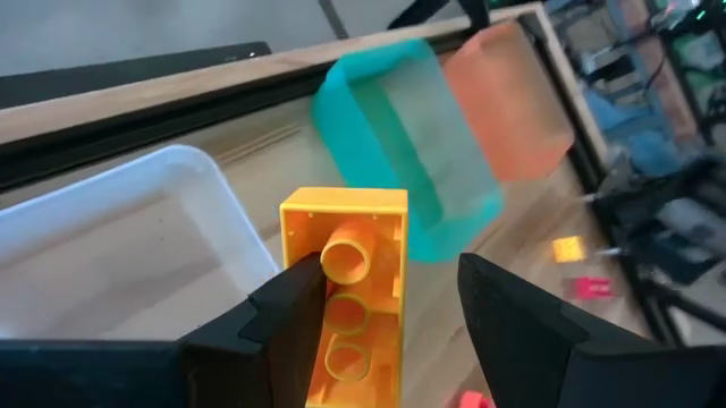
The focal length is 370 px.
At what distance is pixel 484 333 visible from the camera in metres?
0.089

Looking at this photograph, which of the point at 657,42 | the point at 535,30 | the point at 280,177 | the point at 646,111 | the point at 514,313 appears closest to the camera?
the point at 514,313

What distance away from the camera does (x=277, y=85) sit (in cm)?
30.4

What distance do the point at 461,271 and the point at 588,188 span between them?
0.652 metres

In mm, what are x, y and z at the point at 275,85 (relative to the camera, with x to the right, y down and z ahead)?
(-74, -100, 302)

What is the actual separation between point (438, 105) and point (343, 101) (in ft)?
0.419

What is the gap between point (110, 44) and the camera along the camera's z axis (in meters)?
1.031

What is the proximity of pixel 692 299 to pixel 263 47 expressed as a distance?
1.377m

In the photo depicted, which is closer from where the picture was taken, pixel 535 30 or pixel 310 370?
pixel 310 370

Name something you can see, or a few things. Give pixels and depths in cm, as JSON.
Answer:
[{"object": "yellow block", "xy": [345, 282], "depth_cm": 9.5}]

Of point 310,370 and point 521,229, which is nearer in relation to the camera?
point 310,370

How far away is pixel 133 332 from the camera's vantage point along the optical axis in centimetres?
22.1

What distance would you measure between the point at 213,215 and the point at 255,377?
22.2 cm

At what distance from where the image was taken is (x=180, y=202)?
0.253 meters

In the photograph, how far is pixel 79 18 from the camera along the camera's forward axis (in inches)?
39.54

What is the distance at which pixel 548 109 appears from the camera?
51.3cm

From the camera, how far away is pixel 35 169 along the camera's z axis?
207 mm

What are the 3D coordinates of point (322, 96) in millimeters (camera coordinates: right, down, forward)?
(-36, -93, 310)
